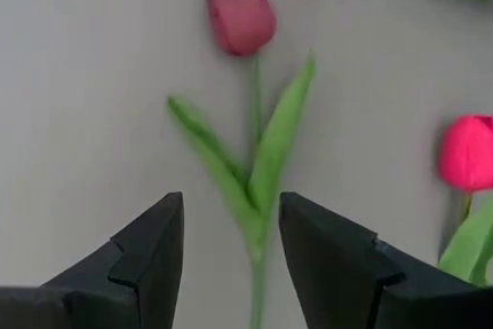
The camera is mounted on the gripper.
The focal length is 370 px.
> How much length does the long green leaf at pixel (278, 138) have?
7.7 cm
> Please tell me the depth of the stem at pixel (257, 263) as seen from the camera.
21.9 cm
